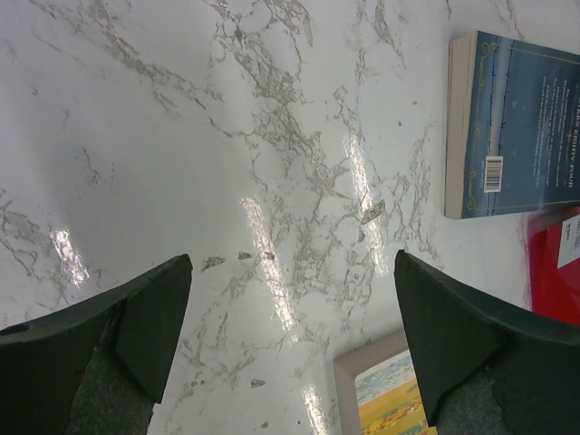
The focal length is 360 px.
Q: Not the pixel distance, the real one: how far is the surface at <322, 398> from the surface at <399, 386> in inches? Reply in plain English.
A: The distance is about 2.3 inches.
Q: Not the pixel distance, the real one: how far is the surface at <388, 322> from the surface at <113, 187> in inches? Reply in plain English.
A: The distance is about 8.9 inches.
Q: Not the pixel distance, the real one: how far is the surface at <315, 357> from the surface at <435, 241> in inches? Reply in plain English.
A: The distance is about 5.5 inches.
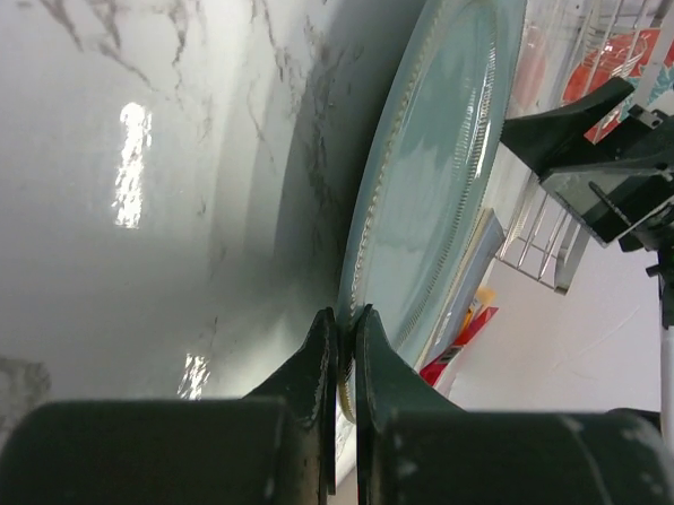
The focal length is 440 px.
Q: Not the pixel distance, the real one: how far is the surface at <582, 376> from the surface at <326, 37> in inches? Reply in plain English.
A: The distance is about 38.1 inches.
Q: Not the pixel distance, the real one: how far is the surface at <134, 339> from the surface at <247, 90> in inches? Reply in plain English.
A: The distance is about 2.4 inches.
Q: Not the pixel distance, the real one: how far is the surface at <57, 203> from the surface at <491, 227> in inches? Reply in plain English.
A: The distance is about 14.6 inches.
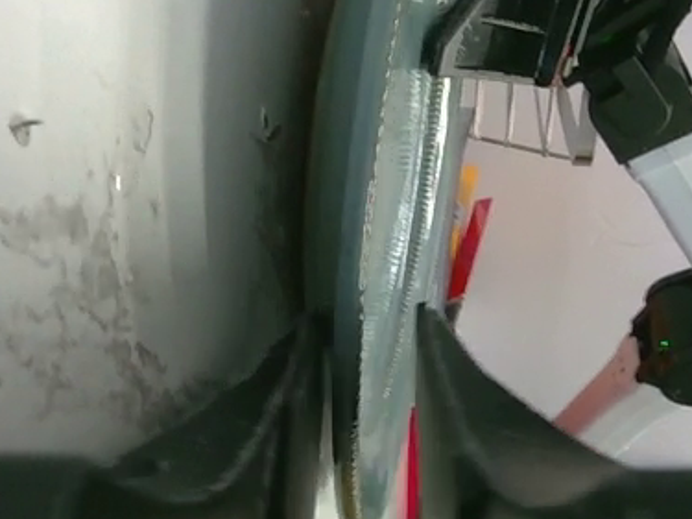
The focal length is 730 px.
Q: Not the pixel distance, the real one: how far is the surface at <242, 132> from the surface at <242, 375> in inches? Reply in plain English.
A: The distance is about 1.9 inches.
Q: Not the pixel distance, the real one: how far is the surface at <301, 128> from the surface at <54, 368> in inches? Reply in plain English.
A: The distance is about 4.0 inches.
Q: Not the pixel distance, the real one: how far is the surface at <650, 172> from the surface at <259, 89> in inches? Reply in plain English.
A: The distance is about 14.4 inches.
